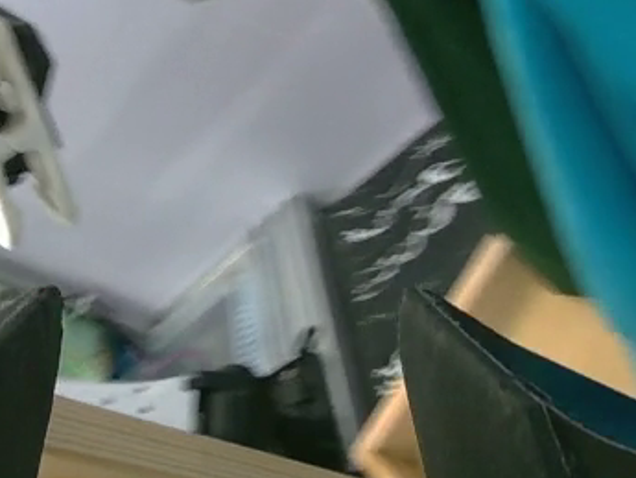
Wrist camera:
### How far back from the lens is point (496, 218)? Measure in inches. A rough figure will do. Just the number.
18

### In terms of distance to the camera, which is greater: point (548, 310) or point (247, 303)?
point (247, 303)

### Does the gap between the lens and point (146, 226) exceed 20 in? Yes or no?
yes

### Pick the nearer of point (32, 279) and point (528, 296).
point (528, 296)

